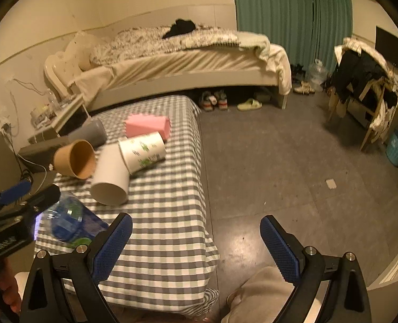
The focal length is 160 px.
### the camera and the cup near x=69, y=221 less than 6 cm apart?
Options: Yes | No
No

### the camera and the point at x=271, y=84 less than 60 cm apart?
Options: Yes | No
No

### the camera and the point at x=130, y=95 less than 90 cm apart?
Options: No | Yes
No

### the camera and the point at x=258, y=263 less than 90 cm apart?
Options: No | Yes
Yes

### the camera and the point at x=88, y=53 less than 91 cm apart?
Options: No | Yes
No

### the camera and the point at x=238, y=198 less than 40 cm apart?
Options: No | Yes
No

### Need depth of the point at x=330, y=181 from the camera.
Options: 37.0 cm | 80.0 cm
80.0 cm

